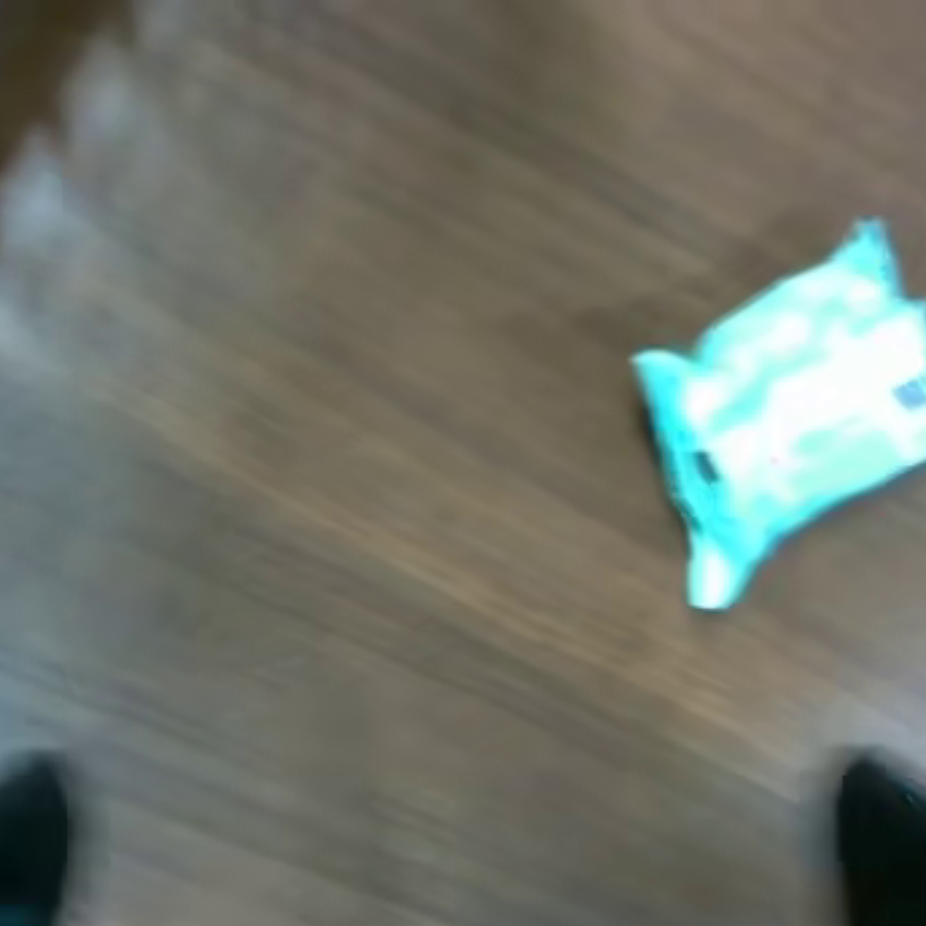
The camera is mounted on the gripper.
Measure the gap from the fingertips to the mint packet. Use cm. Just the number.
21.4
